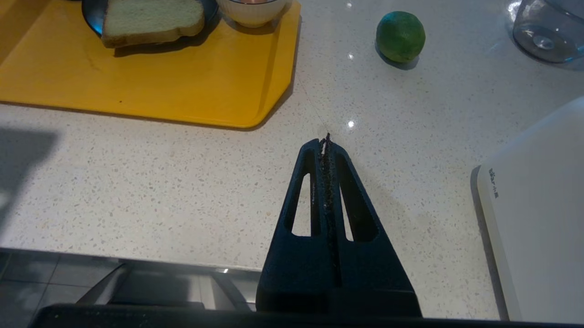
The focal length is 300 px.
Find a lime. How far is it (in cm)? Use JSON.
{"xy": [400, 39], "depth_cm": 40.6}
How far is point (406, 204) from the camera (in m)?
0.343
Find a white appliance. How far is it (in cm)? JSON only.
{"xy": [530, 179], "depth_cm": 26.8}
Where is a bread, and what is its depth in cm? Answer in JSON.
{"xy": [140, 21], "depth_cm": 40.3}
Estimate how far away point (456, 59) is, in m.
0.459
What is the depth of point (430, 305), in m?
0.294
